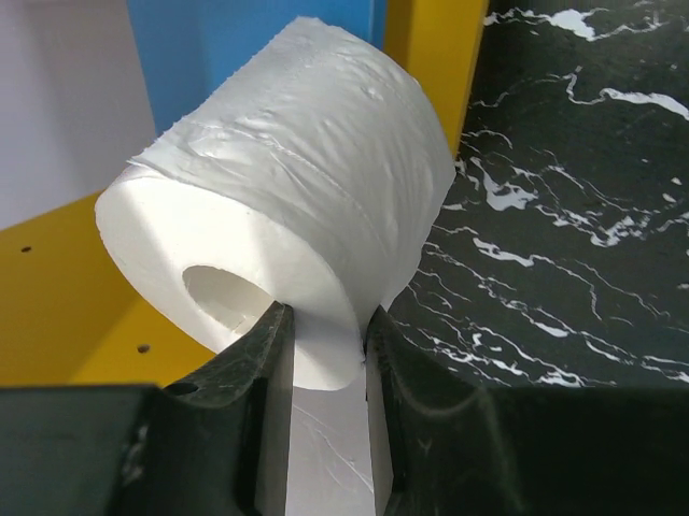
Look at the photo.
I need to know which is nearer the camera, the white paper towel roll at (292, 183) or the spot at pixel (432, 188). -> Looks like the white paper towel roll at (292, 183).
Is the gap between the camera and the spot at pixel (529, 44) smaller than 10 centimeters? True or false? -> false
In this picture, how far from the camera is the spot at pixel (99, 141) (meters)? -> The spot at pixel (99, 141) sits about 0.444 meters away.
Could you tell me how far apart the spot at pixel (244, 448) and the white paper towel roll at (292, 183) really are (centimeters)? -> It comes to 7.2 centimeters.
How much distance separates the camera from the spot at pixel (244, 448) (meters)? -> It's roughly 0.063 meters from the lens.
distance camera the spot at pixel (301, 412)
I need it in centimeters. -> Depth: 50.2 centimeters.
